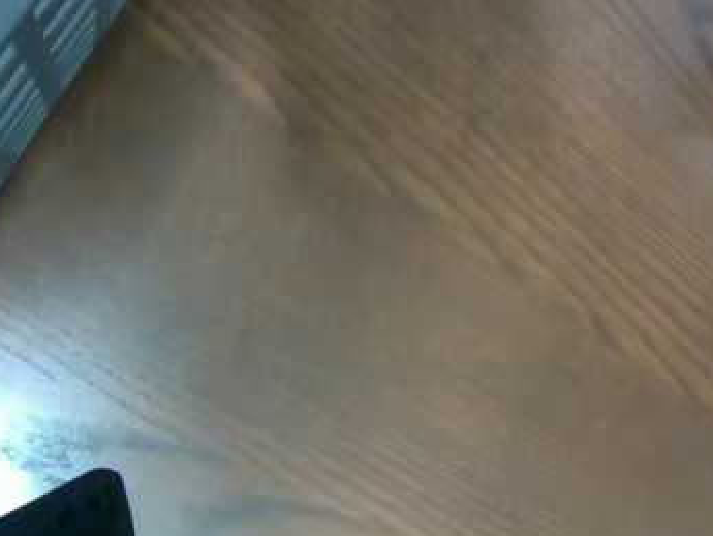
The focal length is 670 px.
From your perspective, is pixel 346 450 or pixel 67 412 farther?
pixel 346 450

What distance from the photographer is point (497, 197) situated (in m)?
0.438

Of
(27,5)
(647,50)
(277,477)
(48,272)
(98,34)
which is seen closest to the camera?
(27,5)

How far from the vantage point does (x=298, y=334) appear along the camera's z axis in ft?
1.336

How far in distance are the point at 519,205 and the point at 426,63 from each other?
0.111 metres

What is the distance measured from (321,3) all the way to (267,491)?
0.954 ft

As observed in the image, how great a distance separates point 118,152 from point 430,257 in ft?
0.619

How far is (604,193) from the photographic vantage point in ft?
1.509

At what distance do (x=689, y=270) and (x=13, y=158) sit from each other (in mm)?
436

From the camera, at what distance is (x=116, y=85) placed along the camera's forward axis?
37.9cm

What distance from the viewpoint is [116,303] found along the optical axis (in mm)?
382

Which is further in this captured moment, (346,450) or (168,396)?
(346,450)

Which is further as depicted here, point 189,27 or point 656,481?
point 656,481

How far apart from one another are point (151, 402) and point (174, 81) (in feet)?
0.582

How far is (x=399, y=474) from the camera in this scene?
16.75 inches

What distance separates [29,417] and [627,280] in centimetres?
38.3

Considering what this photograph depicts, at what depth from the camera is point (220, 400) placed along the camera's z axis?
397 millimetres

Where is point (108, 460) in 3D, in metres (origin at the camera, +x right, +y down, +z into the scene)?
(-0.133, 0.104, 0.383)

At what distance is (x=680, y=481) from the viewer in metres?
0.484

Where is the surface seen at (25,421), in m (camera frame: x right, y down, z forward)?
(-0.170, 0.080, 0.373)

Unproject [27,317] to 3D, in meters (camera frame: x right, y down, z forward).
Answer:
(-0.168, 0.026, 0.372)

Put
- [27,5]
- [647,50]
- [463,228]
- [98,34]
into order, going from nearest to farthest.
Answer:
[27,5] → [98,34] → [463,228] → [647,50]

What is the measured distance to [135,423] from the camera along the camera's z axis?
38.6 cm
